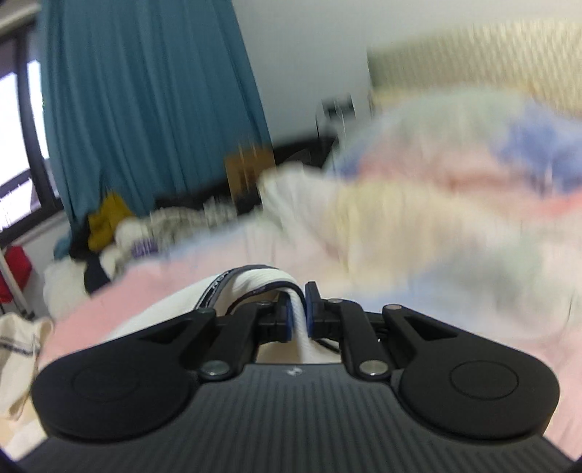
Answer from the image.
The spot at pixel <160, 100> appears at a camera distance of 132 cm.
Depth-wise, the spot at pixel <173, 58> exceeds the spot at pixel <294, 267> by 87 cm.
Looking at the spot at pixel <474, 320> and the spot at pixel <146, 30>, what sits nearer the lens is the spot at pixel <474, 320>.
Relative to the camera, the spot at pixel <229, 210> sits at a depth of 134 cm.
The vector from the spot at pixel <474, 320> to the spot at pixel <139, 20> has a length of 201 cm.
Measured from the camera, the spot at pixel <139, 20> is 108 cm away.
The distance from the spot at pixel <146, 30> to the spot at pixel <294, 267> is 173 cm.
